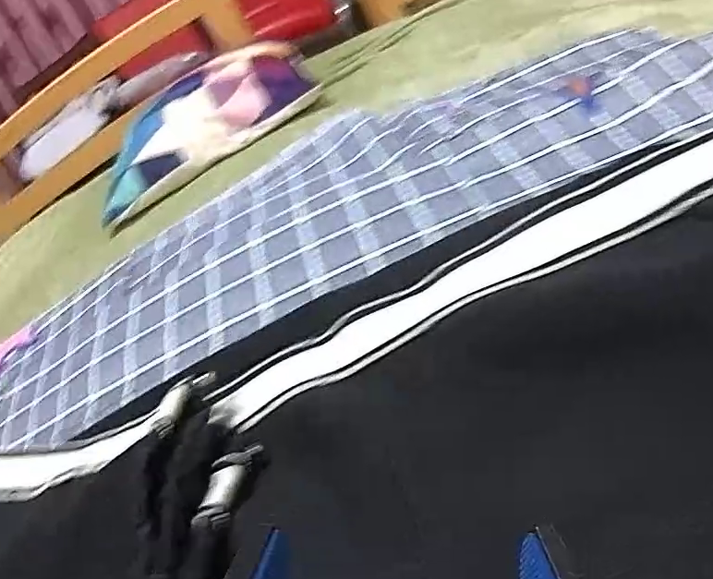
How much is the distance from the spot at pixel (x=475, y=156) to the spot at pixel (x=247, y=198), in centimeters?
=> 25.3 centimeters
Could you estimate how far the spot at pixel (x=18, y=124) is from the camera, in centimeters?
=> 99.9 centimeters
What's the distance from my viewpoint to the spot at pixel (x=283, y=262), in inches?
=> 17.5 inches
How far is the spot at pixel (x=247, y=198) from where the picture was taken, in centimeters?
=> 59.1 centimeters
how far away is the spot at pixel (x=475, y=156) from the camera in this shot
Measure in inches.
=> 17.6 inches
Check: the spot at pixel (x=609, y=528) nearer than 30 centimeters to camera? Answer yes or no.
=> yes
